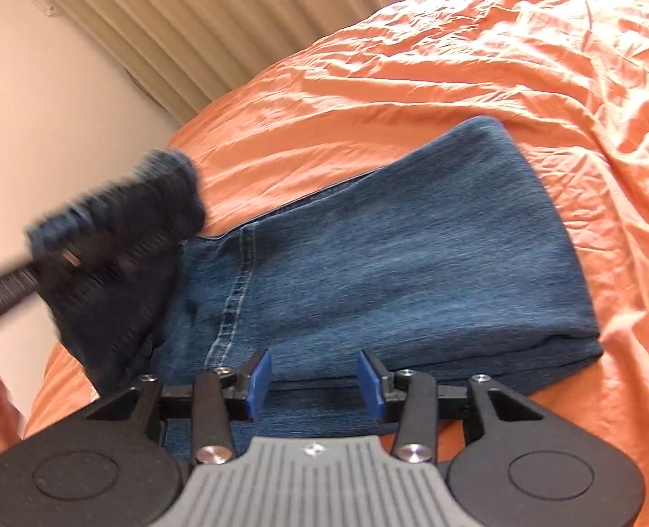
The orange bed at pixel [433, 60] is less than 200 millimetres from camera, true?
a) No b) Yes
a) No
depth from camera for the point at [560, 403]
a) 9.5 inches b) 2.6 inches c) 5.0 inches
c) 5.0 inches
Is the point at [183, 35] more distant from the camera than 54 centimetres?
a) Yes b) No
a) Yes
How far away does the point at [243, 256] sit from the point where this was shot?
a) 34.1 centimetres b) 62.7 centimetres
a) 34.1 centimetres
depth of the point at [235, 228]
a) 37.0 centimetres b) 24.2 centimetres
a) 37.0 centimetres
